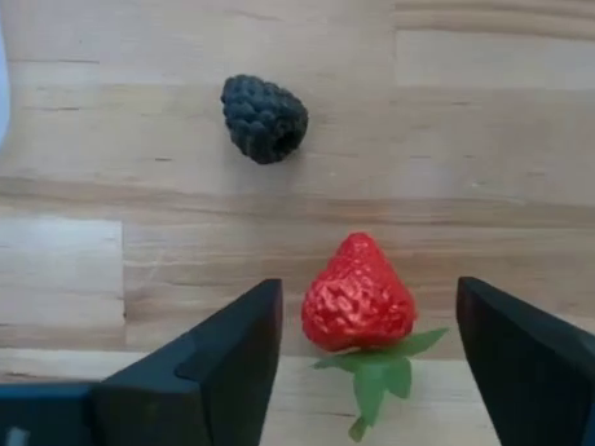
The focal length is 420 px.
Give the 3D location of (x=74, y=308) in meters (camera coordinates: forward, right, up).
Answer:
(0.152, -0.077, -0.030)

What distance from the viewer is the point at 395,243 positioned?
0.139 meters

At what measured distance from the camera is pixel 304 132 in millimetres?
128

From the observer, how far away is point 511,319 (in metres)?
0.077

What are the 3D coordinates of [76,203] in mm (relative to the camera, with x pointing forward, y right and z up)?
(149, -74, 7)

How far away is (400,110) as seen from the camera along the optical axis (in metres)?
0.135

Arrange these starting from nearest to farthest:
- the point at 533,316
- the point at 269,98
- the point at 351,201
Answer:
the point at 533,316
the point at 269,98
the point at 351,201

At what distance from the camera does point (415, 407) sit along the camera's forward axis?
0.142 meters

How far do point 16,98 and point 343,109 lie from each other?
0.110 meters

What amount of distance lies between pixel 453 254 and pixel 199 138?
0.093 metres

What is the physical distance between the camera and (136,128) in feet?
0.476

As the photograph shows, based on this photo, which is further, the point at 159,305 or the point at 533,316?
the point at 159,305

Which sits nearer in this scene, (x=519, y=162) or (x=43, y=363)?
(x=519, y=162)

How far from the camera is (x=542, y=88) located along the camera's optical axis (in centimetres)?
13.0

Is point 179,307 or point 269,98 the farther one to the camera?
point 179,307

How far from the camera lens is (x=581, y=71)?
0.421ft

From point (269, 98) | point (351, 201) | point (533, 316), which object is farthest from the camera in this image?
point (351, 201)

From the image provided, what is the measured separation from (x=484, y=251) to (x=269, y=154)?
0.254 feet

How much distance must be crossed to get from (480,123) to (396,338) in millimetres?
75

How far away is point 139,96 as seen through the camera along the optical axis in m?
0.144

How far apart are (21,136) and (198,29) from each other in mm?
70

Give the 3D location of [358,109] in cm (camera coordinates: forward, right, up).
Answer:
(13.7, 2.0, 3.7)
